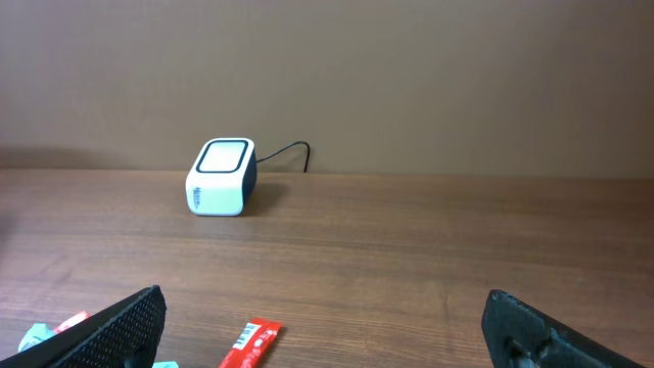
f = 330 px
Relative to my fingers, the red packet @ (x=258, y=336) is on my left.
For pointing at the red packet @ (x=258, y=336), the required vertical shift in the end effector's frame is down.
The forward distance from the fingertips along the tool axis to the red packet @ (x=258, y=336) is 14.1 centimetres.
